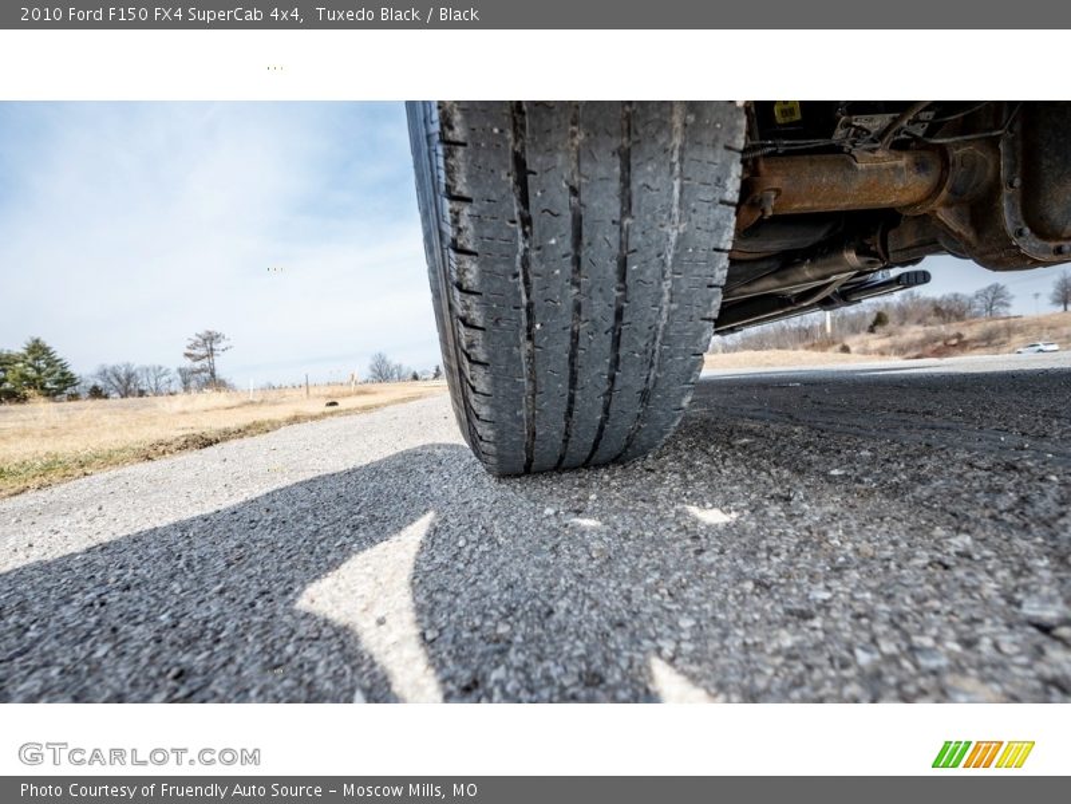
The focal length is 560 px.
So how far is the black rubber tire located at (574, 268) from the point at (696, 134)?
A) 171 mm B) 88 mm
A
Estimate how far from the lens the black rubber tire located at (574, 268) is.
A) 1401 mm B) 580 mm C) 902 mm
B
Depth ordering question: the point at (864, 166) in front of the point at (696, 134) relative to the camera?
A) No B) Yes
A
So how far away from us is the point at (489, 114) in this picture?
A) 507 mm B) 263 mm
A
Distance from the point at (913, 670) to the point at (489, 114)?
A) 282 mm B) 142 mm C) 561 mm
C
Can you tell how far the point at (913, 670) is from the camera?
A) 405 mm B) 879 mm
A
